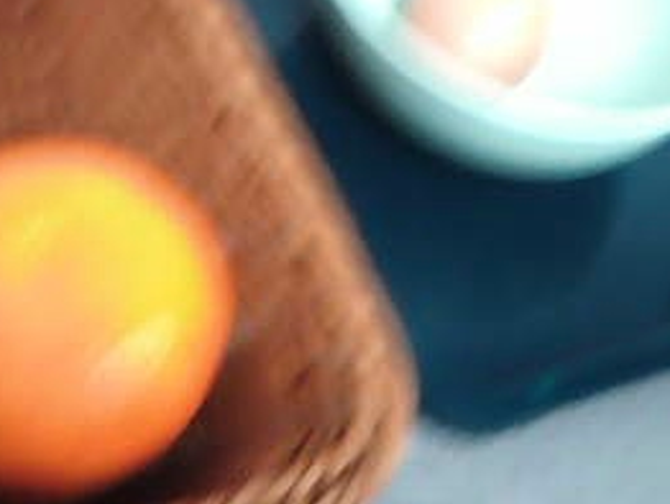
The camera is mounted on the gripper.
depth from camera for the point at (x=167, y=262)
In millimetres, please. 243 millimetres
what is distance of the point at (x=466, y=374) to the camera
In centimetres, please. 32.4 centimetres
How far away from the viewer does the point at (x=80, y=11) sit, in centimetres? 32.5 centimetres
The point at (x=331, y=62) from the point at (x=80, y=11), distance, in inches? 3.3 inches
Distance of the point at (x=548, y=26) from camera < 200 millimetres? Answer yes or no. no
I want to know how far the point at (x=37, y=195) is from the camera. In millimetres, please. 245 millimetres
